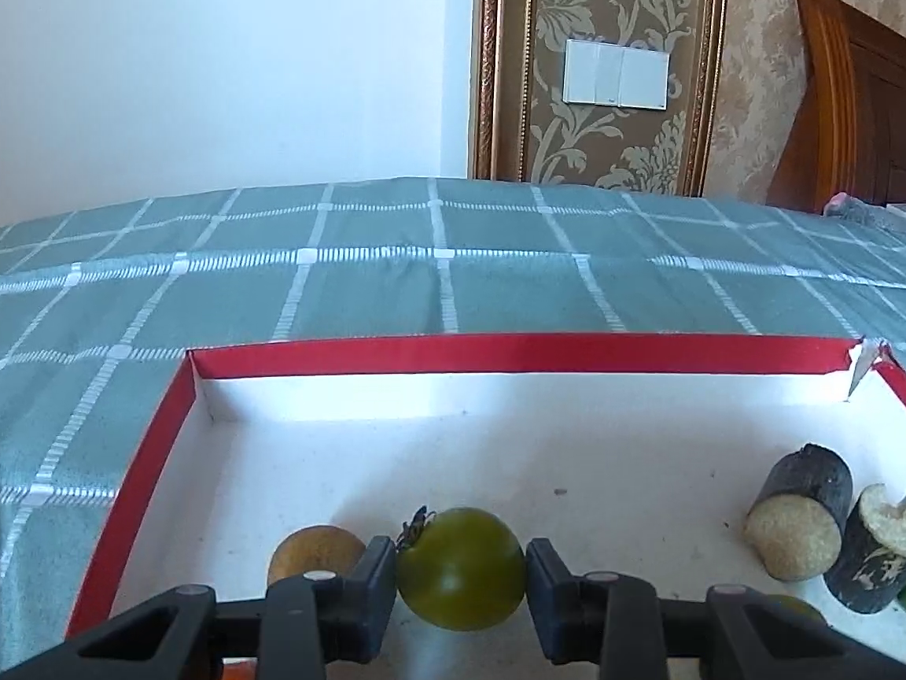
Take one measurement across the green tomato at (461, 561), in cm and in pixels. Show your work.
Real span ≈ 3.1 cm
Endpoints: (460, 631), (462, 507)
Apparent span = sqrt((462 - 460)^2 + (631 - 507)^2) = 124 px
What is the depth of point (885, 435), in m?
0.227
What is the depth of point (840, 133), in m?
0.775
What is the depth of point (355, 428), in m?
0.227
